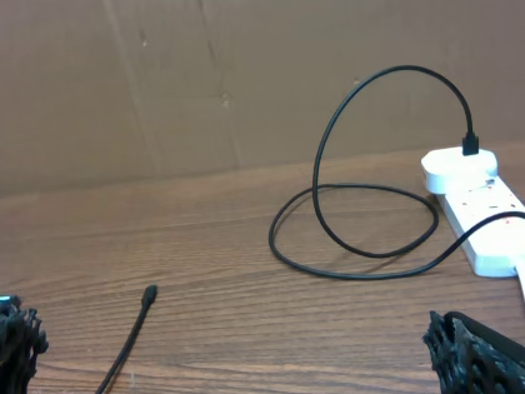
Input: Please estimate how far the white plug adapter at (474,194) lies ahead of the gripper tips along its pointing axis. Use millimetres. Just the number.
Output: 290
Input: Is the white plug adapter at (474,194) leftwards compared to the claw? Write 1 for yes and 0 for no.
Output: 0
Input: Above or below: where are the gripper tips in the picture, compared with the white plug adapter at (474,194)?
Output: below
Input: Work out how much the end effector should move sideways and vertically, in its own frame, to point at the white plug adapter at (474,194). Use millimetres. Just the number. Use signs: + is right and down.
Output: (229, 107)
